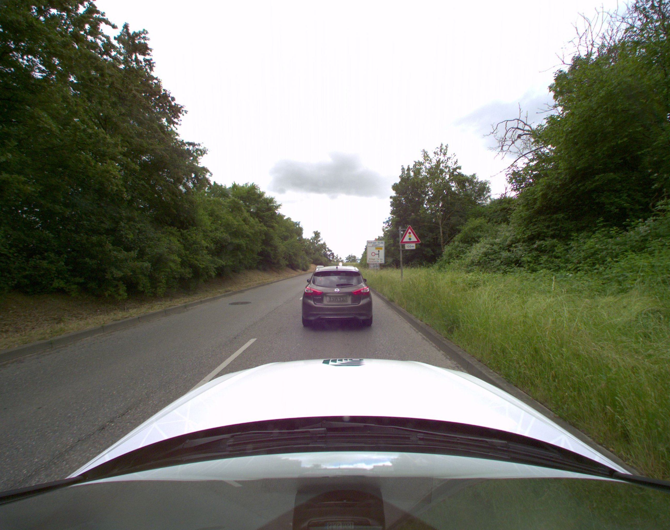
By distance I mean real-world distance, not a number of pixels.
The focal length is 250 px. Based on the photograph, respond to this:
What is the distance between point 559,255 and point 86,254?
18104 mm

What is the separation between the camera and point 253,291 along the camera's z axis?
47.6ft

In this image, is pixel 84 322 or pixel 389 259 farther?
pixel 389 259

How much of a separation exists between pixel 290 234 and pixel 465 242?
924 inches

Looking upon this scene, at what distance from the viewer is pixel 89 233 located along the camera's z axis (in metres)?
8.04

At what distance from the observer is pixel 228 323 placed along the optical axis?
671 centimetres

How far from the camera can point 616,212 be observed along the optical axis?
1068 cm

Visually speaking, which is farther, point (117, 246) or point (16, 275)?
point (117, 246)

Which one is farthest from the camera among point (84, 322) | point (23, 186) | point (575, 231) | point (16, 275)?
point (575, 231)

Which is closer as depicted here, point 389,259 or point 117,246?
point 117,246

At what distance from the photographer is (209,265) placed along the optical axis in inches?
485

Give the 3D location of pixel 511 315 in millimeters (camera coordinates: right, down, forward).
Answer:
(2335, 692, 3408)

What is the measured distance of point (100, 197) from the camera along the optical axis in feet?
28.5

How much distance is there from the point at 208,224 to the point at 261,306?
6.43 m

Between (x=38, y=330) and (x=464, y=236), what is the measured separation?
81.0ft

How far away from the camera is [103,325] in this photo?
19.0ft

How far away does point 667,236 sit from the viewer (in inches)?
291

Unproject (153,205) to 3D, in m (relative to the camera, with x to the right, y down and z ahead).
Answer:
(-8.07, -2.47, 10.84)

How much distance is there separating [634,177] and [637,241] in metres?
3.85

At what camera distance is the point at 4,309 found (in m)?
5.76

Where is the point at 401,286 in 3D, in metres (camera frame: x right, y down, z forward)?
(2.24, 0.81, 9.05)

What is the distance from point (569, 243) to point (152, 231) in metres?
18.1

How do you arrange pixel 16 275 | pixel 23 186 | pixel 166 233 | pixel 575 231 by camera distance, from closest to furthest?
1. pixel 23 186
2. pixel 16 275
3. pixel 166 233
4. pixel 575 231
